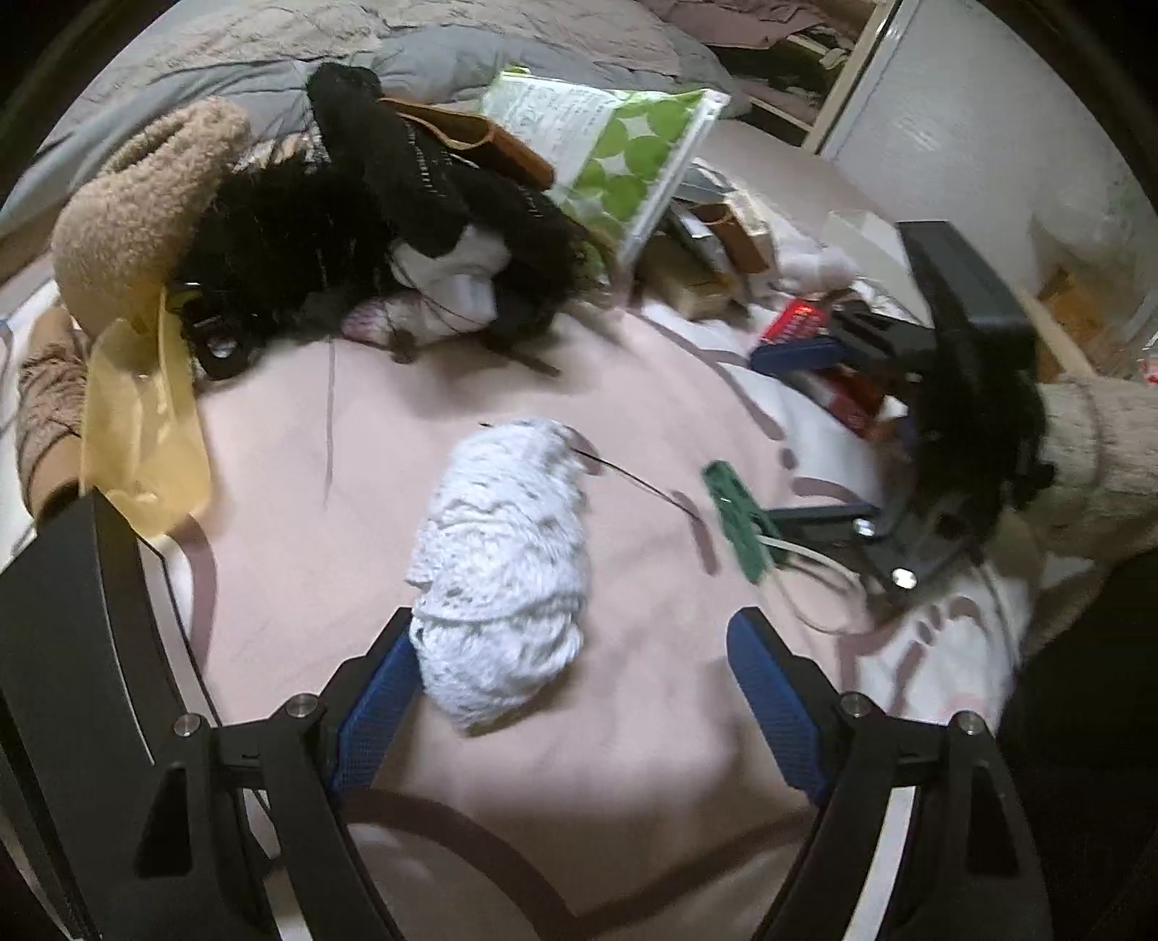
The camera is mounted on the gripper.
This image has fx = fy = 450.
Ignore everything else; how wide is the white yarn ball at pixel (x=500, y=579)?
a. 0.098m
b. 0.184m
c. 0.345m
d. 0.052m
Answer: d.
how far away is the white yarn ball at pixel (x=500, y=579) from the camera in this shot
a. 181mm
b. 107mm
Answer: b.
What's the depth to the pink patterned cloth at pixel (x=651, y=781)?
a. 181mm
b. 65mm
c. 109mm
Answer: c.
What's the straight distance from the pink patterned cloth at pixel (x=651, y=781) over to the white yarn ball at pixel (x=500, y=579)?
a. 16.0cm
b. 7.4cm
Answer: b.
